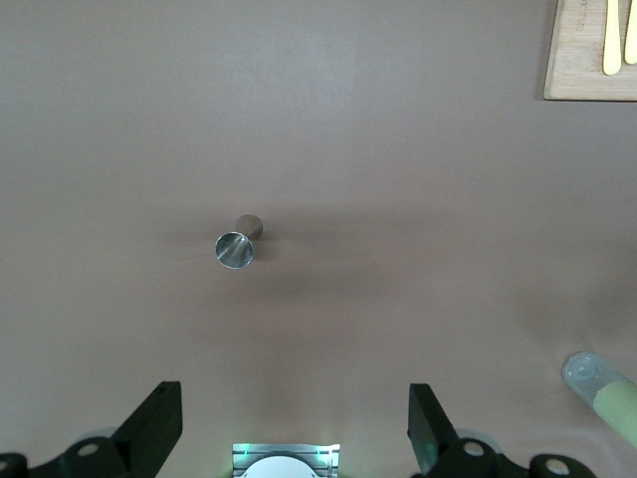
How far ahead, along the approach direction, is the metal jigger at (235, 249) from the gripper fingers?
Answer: 31.6 centimetres
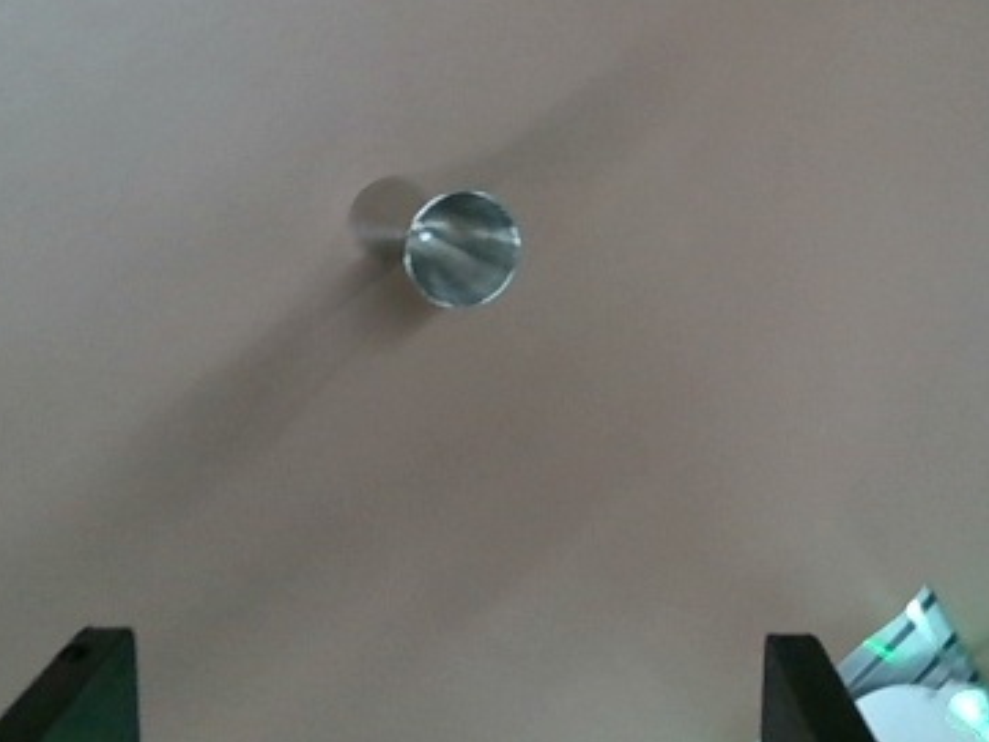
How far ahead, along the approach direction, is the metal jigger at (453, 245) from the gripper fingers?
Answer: 26.3 centimetres
